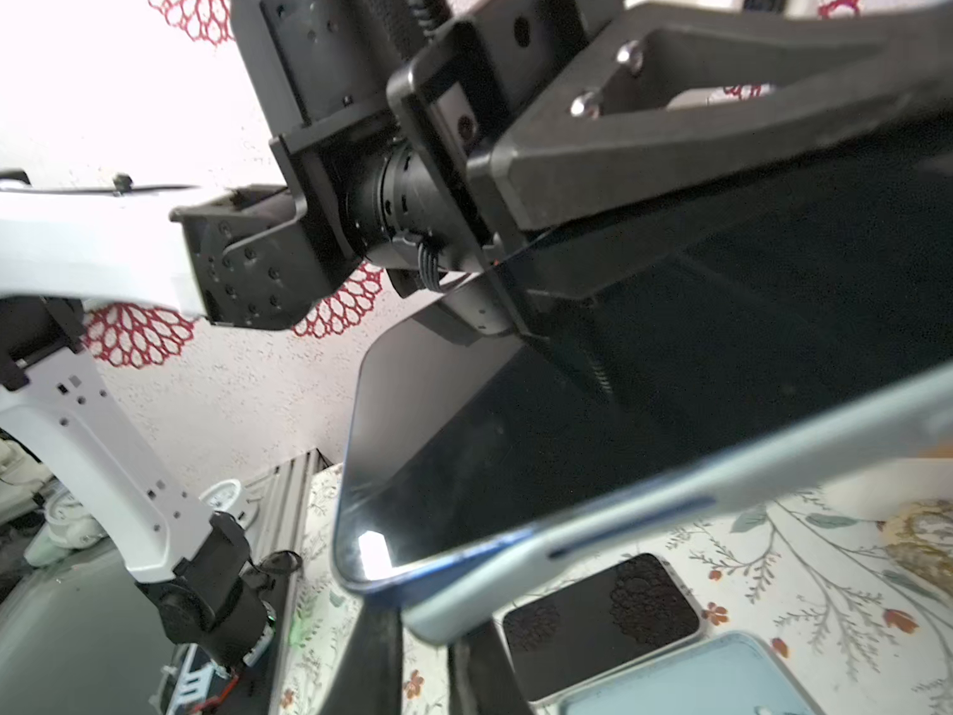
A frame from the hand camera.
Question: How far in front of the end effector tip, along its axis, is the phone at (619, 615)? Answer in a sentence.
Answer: To be level with the phone at (619, 615), the gripper must still advance 15.7cm.

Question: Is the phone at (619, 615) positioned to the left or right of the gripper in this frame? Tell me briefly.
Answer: Measured against the claw, the phone at (619, 615) lies right.

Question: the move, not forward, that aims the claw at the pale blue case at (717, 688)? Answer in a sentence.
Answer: For a straight-on approach to the pale blue case, shift the end effector 19.7cm right and 23.5cm down.

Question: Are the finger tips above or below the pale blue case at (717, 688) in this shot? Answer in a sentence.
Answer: In the shot, the finger tips are above the pale blue case at (717, 688).

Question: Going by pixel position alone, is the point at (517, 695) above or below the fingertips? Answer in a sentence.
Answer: In the image, the point at (517, 695) is below the fingertips.

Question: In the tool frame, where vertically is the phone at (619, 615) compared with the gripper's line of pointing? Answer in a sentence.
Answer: The TCP, moving up or down in the tool frame to center on the phone at (619, 615), needs to go 24.5cm down.

